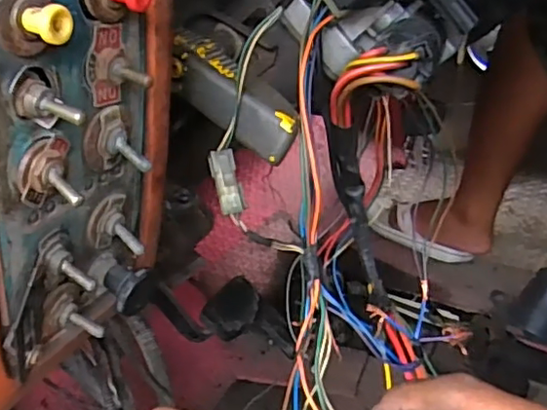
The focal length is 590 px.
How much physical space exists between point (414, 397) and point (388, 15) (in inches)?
8.22

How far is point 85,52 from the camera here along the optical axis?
23.1cm

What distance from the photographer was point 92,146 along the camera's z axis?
0.25 m

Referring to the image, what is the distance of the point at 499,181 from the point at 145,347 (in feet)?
2.60

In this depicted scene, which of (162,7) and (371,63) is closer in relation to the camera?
(162,7)

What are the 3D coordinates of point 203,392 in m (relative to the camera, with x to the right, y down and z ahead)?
(-0.101, 0.267, 0.826)

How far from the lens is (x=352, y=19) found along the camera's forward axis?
1.127 ft

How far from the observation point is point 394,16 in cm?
33.9

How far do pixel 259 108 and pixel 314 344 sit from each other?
0.14 m

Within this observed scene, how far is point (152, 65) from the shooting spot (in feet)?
0.89

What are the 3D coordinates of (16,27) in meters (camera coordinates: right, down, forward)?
(-0.087, -0.059, 0.195)

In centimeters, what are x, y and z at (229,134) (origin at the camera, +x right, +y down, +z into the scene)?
(-2.5, -3.8, 32.1)

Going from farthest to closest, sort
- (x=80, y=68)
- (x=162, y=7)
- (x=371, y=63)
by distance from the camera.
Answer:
(x=371, y=63)
(x=162, y=7)
(x=80, y=68)

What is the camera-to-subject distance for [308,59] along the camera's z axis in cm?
32.4

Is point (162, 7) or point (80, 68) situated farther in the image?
point (162, 7)

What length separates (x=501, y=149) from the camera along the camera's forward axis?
104.9 cm

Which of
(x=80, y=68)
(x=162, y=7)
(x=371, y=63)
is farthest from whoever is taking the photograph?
(x=371, y=63)

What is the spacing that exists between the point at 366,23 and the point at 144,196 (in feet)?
0.52

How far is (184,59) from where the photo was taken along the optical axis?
331 millimetres

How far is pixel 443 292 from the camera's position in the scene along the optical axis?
108.3 centimetres

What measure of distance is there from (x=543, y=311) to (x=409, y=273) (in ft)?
1.13

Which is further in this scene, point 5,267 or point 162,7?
point 162,7

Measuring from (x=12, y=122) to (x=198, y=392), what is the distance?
682 mm
